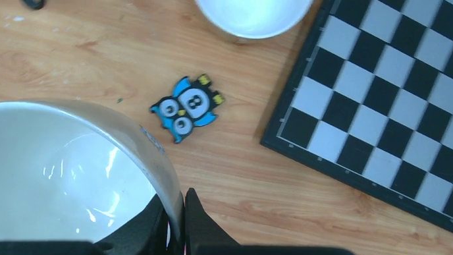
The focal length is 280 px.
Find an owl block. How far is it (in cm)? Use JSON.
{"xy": [182, 109], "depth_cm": 29.3}
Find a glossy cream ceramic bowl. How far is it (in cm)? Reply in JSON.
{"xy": [49, 169], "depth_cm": 15.8}
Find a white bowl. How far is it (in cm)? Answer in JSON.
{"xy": [248, 19], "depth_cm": 30.4}
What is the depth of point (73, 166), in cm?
16.1
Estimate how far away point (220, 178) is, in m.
0.318
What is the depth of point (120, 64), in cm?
30.3
